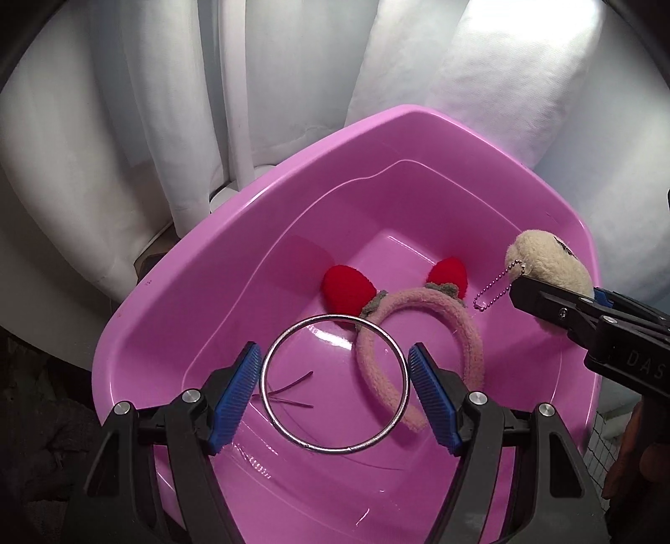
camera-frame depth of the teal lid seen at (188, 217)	Not in frame
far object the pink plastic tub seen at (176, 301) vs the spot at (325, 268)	The spot at (325, 268)
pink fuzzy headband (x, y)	(465, 330)
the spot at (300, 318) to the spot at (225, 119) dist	0.256 m
